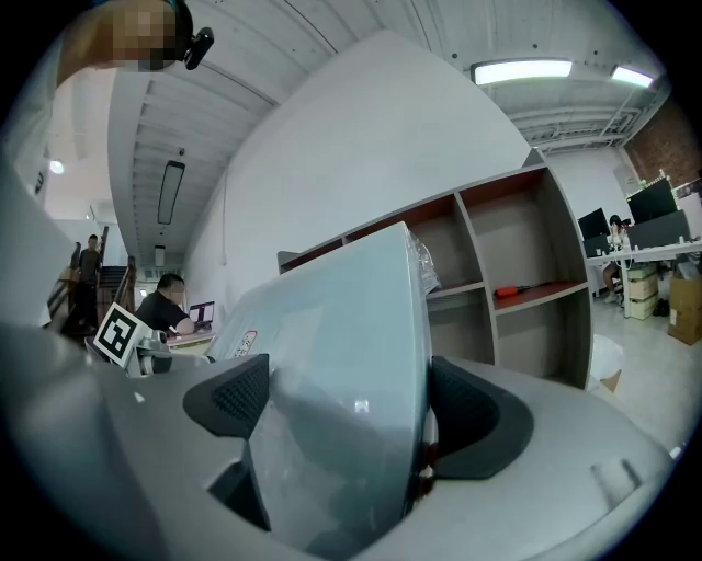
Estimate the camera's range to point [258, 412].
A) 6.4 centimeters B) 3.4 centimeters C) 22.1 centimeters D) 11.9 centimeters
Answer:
A)
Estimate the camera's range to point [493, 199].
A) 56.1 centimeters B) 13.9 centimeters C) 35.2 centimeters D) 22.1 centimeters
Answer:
C)
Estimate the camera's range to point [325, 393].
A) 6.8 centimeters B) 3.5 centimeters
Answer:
A)
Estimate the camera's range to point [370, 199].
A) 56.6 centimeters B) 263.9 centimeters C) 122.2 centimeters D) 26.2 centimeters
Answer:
A)
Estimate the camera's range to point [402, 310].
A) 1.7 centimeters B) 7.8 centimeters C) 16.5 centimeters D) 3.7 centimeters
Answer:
B)
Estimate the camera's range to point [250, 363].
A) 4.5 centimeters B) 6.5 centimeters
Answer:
B)
